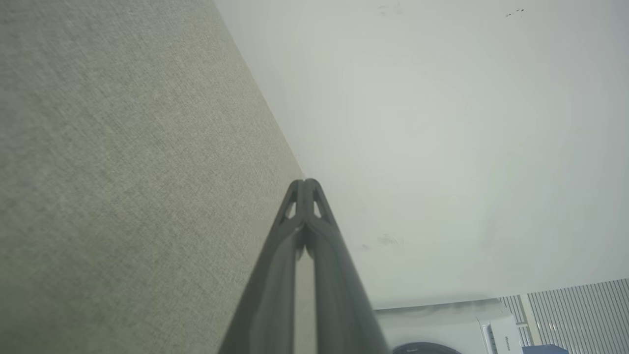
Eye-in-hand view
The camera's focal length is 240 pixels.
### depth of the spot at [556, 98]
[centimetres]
About 56.4 cm

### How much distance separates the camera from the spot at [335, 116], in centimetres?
About 63.7 cm

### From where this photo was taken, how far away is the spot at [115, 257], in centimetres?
About 13.2 cm

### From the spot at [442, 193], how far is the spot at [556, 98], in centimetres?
About 37.2 cm

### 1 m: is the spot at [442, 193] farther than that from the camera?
No

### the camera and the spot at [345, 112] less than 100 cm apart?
Yes

